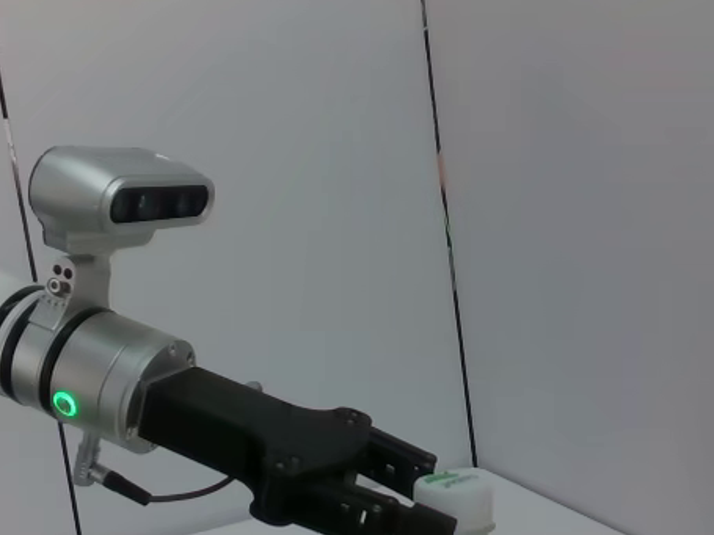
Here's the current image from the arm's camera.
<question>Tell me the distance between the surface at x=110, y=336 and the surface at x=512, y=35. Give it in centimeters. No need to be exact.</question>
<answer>They're about 51 cm apart.</answer>
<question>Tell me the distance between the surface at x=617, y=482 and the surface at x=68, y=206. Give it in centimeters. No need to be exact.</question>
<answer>They're about 53 cm apart.</answer>
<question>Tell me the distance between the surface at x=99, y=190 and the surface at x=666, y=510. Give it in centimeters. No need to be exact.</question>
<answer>They're about 51 cm apart.</answer>
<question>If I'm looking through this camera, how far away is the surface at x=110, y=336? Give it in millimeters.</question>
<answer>I'd say 432 mm.</answer>
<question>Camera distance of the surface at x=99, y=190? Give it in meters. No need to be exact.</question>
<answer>Somewhere near 0.41 m.</answer>
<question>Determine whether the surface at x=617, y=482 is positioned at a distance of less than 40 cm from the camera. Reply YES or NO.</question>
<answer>NO</answer>
